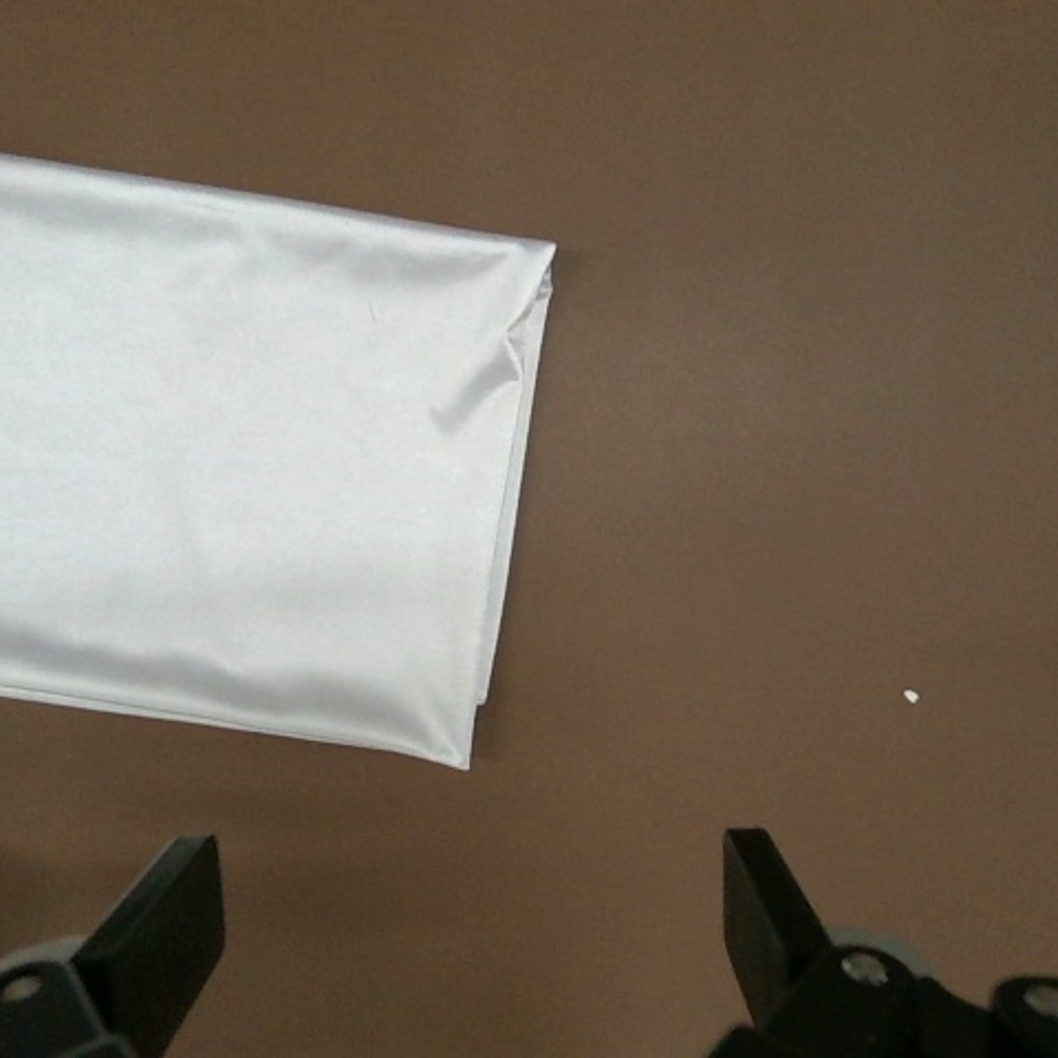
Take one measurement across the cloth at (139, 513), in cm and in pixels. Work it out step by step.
Real span ≈ 34.8 cm
Endpoints: (110, 710), (189, 187)
Span in the image = √((189 - 110)² + (710 - 187)²) = 529 px
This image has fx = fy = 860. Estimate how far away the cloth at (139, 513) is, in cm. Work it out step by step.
Depth = focal length × real span / span in the image = 860 × 34.8 / 529 = 56.6 cm
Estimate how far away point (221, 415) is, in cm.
56.2
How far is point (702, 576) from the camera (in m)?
0.58
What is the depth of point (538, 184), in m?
0.56
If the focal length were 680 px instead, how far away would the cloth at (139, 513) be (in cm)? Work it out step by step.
Depth = focal length × real span / span in the image = 680 × 34.8 / 529 = 44.7 cm
